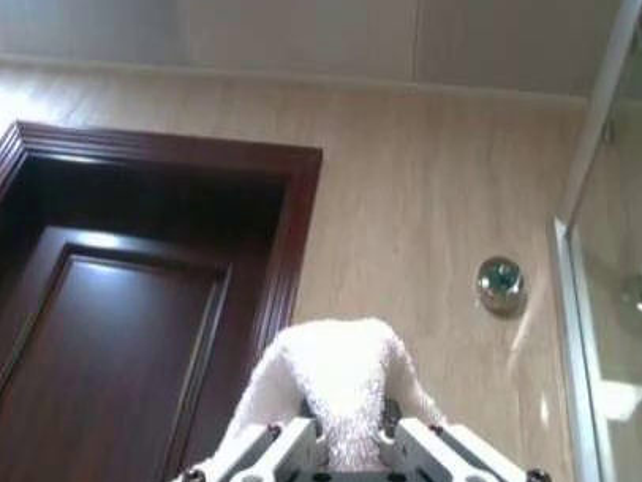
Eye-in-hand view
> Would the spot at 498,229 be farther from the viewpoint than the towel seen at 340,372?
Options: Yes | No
Yes
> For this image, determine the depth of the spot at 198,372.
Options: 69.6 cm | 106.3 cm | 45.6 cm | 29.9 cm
106.3 cm
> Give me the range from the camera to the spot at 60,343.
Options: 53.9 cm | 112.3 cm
112.3 cm
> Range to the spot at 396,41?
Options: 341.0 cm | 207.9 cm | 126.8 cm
126.8 cm
